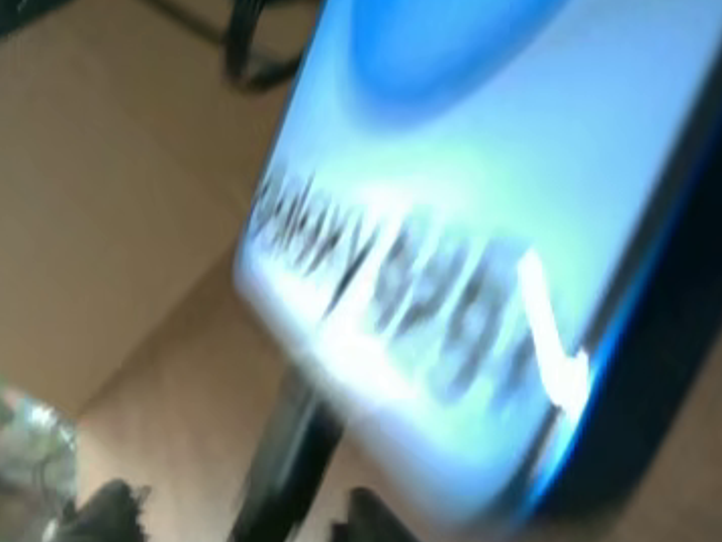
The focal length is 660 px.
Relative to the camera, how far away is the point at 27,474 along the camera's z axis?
7.485 feet

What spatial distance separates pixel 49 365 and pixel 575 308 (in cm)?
92.5

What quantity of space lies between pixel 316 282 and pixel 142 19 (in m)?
0.823

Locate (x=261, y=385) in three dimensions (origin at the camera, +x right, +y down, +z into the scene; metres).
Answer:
(-0.094, 0.107, 0.608)

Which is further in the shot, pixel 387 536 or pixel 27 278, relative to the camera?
pixel 27 278

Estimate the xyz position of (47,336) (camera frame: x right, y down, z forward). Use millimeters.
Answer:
(-425, 90, 833)

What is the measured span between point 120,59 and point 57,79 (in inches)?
3.21

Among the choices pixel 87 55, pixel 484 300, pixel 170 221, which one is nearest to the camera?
pixel 484 300

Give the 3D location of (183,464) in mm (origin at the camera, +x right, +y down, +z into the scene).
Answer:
(-172, 187, 613)

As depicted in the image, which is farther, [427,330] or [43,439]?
[43,439]

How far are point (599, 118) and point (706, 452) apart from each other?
0.333 metres

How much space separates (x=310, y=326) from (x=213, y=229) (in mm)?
855

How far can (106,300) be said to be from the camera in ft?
2.804

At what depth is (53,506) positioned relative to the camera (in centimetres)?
236.3

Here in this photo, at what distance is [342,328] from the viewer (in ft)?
0.199

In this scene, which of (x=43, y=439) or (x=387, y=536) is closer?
(x=387, y=536)

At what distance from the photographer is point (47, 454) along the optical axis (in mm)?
2297

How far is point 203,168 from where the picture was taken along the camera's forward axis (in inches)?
34.09

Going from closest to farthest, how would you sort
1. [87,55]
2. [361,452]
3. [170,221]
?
[361,452] → [87,55] → [170,221]

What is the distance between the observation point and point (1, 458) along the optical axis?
87.33 inches

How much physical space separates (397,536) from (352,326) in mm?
31

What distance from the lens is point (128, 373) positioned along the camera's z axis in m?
0.844

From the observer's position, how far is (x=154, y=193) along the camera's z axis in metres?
0.845
